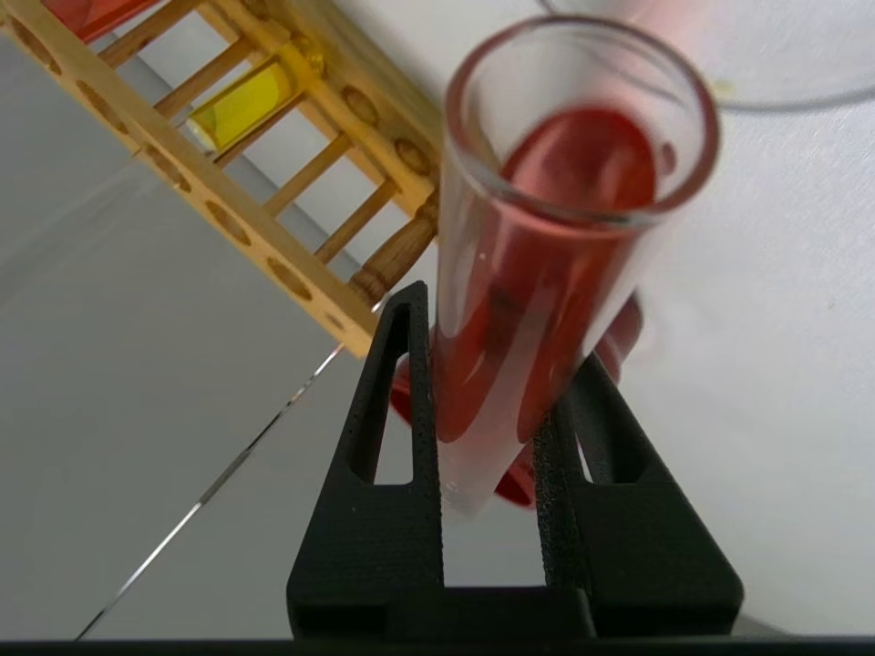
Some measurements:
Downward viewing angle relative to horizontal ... 18 degrees
